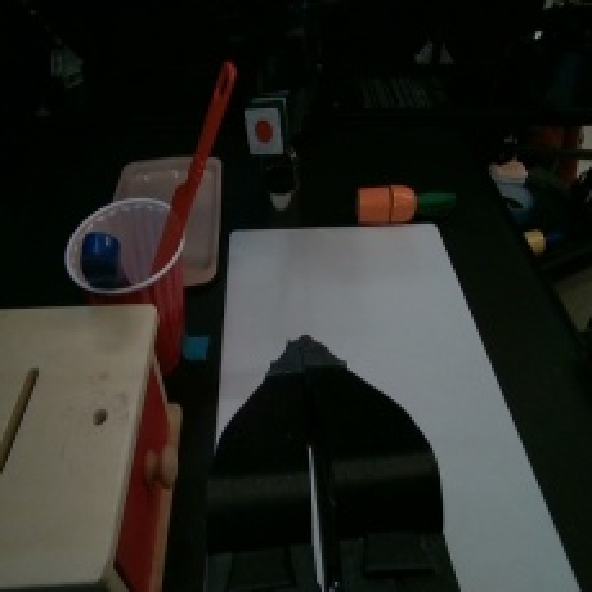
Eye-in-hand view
* **the point at <405, 150> camera depth:** 25.4 in
* **the point at <212, 323> depth (from camera):** 17.0 in
* **the point at <160, 523> camera range:** 11.7 in
* **the point at <451, 402> depth:** 14.9 in
* **the point at <495, 482> depth from viewpoint:** 13.2 in
* **the point at <21, 407> range from camera:** 9.6 in
